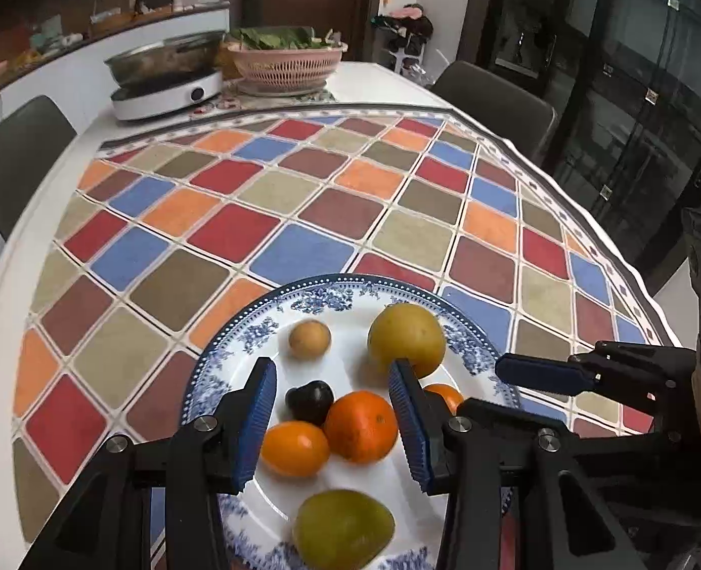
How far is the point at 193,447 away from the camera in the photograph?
0.065 m

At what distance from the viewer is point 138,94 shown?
0.395 metres

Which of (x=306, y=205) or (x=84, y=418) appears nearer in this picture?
(x=84, y=418)

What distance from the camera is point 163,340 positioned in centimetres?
19.4

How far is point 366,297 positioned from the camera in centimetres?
22.7

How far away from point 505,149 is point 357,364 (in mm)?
515

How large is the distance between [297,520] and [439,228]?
11.08 inches

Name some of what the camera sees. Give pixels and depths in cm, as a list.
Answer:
- yellow pear (407,339): 17.1 cm
- chequered cloth (286,206): 30.1 cm
- dark fruit (309,401): 16.1 cm
- blue-and-white plate (215,383): 17.1 cm
- green fruit (344,530): 10.1 cm
- pan (159,61): 36.5 cm

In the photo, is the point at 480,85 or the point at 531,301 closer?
the point at 531,301

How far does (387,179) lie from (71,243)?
37.8 cm

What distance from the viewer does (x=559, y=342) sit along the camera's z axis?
0.773 ft

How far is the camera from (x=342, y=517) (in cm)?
10.6

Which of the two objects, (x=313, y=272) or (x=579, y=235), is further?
(x=579, y=235)

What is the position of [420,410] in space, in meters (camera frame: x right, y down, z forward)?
(0.022, 0.038, 0.088)

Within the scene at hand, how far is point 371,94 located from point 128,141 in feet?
1.643

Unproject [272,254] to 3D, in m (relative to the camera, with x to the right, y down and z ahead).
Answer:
(-0.066, -0.026, 0.258)

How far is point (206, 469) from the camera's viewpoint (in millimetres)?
61

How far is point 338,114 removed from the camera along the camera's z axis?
483mm
